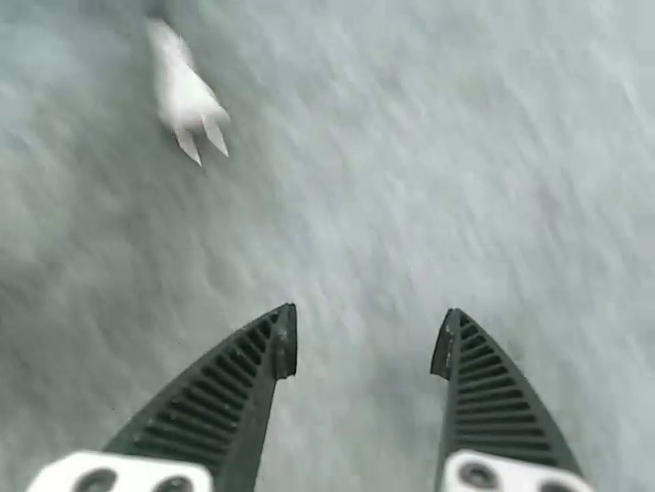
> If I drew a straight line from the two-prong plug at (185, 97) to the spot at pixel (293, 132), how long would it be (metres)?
roughly 0.053m
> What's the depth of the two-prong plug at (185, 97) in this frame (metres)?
roughly 0.221m
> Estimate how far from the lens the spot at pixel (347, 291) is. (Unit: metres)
roughly 0.215m
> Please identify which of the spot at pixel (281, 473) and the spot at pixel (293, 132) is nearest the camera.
the spot at pixel (281, 473)
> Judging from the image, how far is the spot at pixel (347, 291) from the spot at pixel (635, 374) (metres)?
roughly 0.149m
